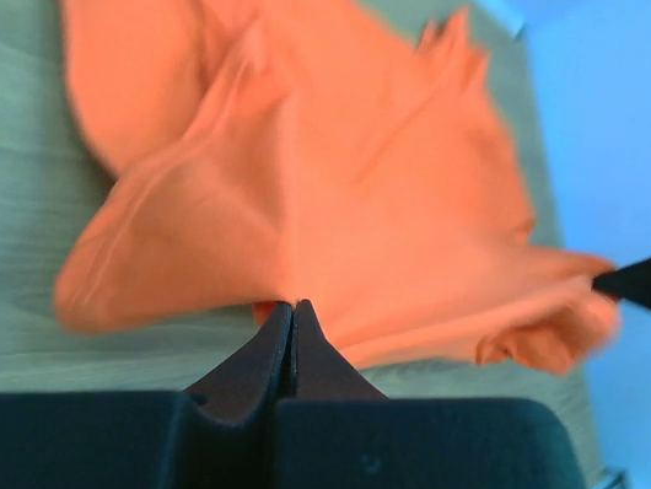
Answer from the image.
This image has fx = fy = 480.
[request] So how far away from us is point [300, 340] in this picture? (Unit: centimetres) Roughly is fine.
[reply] 11 centimetres.
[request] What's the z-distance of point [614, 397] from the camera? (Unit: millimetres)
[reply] 729 millimetres.
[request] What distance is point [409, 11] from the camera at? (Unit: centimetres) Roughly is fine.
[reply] 57 centimetres.
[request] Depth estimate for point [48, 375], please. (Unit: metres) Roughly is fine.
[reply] 0.23 metres.
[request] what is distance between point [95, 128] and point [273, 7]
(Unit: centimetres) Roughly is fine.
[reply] 20 centimetres.
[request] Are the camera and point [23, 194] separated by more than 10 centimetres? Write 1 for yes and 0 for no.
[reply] 1
